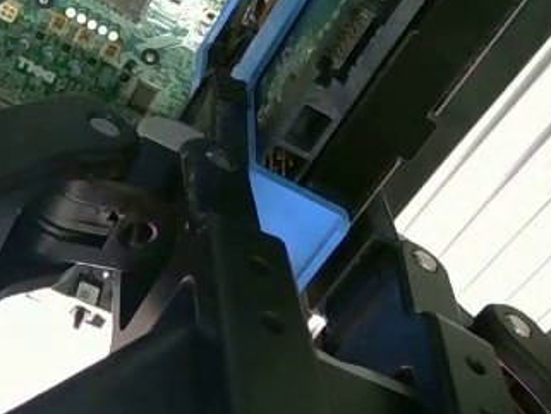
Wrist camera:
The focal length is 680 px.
Q1. Give me the depth of point <460, 380>.
A1. about 8.9 cm

Q2. For the log: distance between point <357, 172> and point <400, 52>?
A2. about 2.3 cm

Q3. Quick check: how far is point <514, 270> from point <500, 9>?
A3. about 49.6 cm

Q4. Estimate depth: point <400, 52>.
A4. about 11.8 cm

Q5. point <514, 270> or point <146, 28> nearer to camera
A5. point <146, 28>

Q6. Check whether the distance from the camera to point <96, 129> is below 4 cm. True or false?
A6. false

